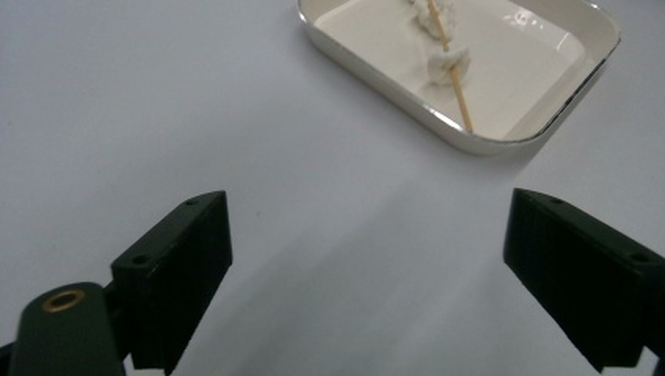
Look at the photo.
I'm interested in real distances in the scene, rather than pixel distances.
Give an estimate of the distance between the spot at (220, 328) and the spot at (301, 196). approximately 0.060 m
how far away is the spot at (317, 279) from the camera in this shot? approximately 0.130 m
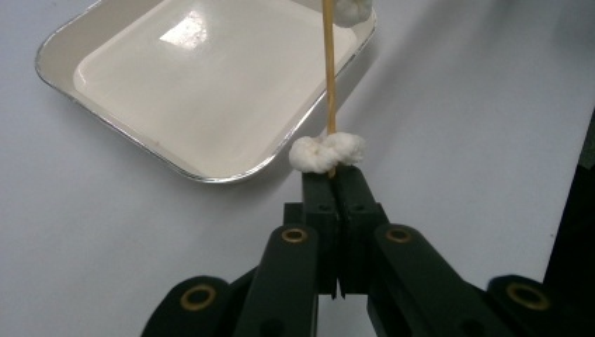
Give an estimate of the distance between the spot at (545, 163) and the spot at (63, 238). approximately 0.234 m
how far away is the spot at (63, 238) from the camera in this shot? approximately 0.136 m
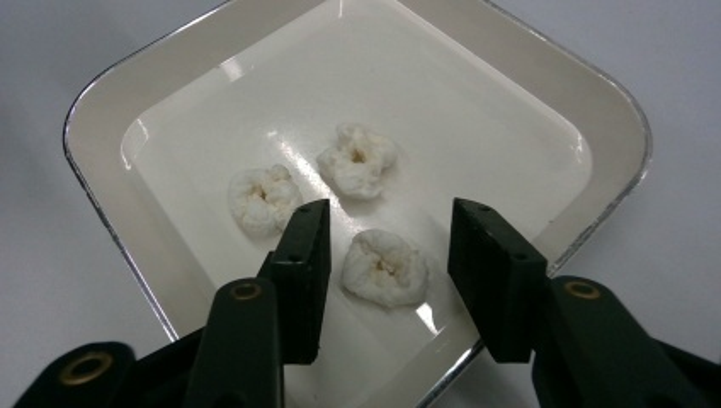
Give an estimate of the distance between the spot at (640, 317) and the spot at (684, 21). approximately 0.132 m
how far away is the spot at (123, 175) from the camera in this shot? approximately 0.131 m
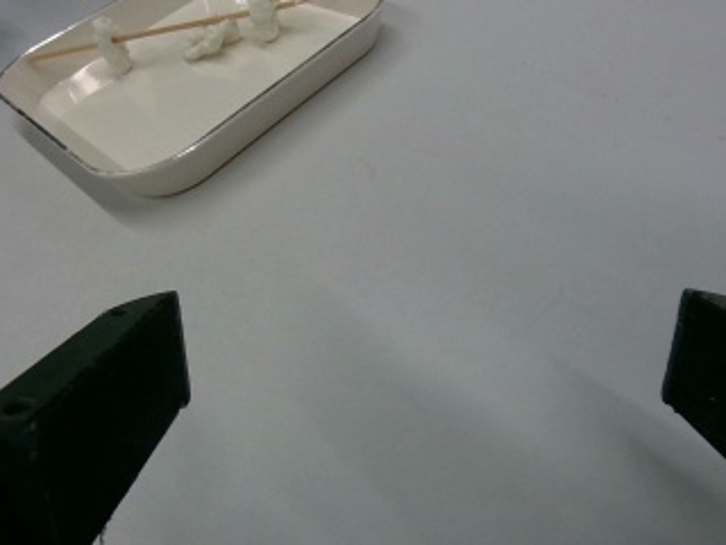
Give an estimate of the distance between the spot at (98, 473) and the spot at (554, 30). approximately 0.221 m
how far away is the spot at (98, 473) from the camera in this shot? approximately 0.065 m
